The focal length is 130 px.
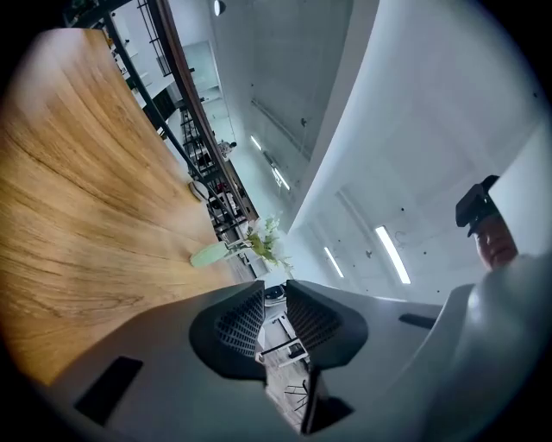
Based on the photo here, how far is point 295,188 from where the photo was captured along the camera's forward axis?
4.998m

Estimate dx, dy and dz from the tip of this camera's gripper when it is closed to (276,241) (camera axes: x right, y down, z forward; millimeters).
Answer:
(-2, 5, 228)

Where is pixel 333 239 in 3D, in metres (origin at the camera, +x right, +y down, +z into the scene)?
(2.182, 0.758, 4.558)

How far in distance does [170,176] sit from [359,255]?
457.2 centimetres

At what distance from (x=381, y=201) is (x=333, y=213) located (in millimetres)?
1628

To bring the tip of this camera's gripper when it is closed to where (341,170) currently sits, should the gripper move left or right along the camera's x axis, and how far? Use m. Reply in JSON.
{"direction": "right", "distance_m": 1.253}

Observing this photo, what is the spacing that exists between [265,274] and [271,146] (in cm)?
518.8

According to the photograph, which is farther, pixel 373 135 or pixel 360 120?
pixel 373 135

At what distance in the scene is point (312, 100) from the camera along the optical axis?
2.299m

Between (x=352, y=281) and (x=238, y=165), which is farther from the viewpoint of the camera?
(x=238, y=165)

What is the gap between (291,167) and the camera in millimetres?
4547

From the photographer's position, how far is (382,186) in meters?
2.215

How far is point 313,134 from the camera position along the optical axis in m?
2.915

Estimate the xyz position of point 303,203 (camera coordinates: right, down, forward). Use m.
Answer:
(0.629, -0.342, 2.791)

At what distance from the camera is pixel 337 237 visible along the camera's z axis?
4279mm

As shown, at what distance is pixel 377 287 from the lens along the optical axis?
3.235 m

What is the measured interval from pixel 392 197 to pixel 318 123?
7.502ft

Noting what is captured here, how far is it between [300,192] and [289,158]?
2.414 m

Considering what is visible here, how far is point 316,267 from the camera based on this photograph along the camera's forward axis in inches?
204.12

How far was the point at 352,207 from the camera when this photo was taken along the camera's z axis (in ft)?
10.119

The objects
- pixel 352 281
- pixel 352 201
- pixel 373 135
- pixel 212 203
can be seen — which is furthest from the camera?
pixel 352 281

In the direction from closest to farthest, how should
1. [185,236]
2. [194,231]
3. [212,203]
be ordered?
[185,236]
[194,231]
[212,203]

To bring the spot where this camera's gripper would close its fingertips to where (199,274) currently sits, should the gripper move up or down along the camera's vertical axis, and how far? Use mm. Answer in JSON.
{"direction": "down", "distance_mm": 127}

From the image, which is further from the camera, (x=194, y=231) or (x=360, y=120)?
(x=360, y=120)

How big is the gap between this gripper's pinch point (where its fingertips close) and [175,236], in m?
0.379

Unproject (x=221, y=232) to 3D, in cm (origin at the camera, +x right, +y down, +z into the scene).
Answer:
(-88.1, 22.7, 209.1)

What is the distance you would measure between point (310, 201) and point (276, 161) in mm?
3181
